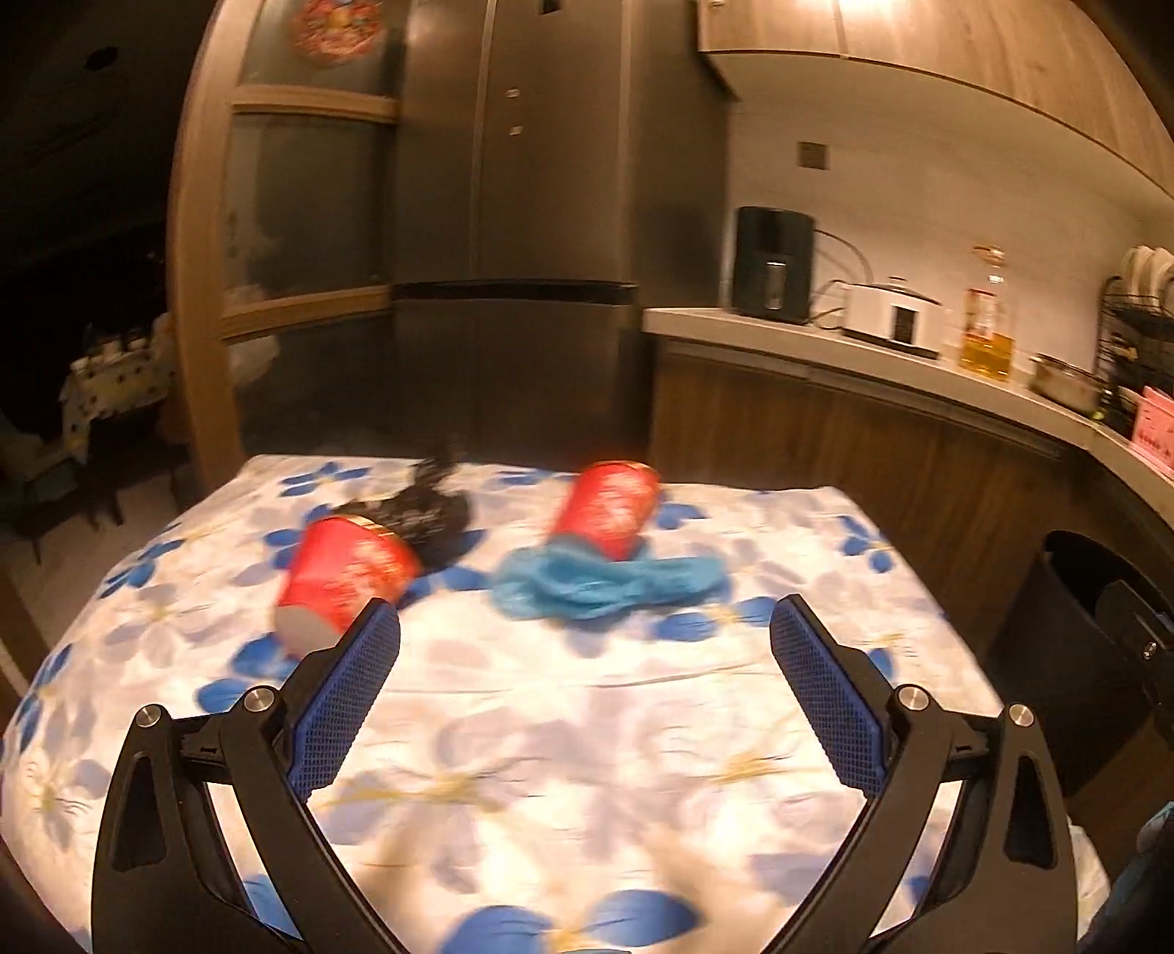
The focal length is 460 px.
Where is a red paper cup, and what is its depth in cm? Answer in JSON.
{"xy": [606, 507], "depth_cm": 29.6}
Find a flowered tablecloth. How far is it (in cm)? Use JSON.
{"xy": [588, 734], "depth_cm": 20.0}
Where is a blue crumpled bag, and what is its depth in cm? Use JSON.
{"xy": [602, 584], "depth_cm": 27.0}
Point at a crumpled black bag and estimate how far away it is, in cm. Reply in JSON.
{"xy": [423, 511], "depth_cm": 31.5}
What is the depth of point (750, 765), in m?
0.180
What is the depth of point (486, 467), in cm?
49.8
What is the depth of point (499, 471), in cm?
49.0
